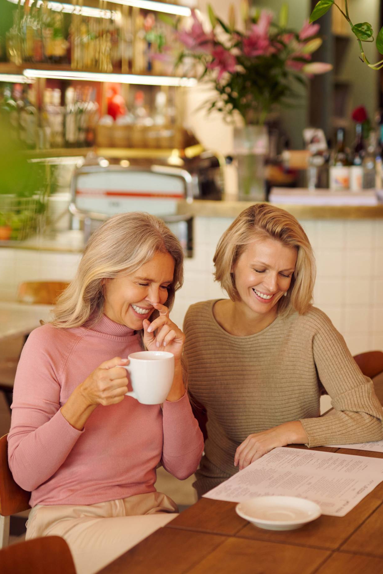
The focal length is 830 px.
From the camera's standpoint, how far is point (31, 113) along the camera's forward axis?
1.34ft

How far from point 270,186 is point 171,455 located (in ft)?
8.55

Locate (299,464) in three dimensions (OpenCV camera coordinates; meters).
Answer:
(0.19, 0.32, 1.50)

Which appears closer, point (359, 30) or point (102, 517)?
point (359, 30)

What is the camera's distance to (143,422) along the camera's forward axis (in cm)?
171

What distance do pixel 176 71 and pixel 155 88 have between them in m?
0.30

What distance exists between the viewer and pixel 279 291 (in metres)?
1.92

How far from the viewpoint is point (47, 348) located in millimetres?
1653

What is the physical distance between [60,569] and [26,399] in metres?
0.53

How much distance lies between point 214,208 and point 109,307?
87.0 inches

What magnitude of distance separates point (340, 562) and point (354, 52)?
726 centimetres

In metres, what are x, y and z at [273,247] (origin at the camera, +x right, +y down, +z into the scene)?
(0.19, -0.09, 1.92)

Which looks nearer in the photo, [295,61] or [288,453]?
[288,453]

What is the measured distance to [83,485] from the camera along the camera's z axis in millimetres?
1632

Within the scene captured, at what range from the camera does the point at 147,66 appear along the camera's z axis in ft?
20.6

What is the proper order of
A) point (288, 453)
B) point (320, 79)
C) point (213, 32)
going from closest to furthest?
point (288, 453), point (213, 32), point (320, 79)

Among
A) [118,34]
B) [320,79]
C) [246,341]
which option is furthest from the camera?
[320,79]

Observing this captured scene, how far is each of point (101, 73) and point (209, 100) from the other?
2.13 meters

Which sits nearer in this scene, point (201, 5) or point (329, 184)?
point (329, 184)

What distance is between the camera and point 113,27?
5921 mm

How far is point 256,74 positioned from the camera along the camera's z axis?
12.5ft

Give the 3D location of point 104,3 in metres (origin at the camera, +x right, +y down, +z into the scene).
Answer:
(-0.61, -1.99, 5.84)

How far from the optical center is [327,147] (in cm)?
448
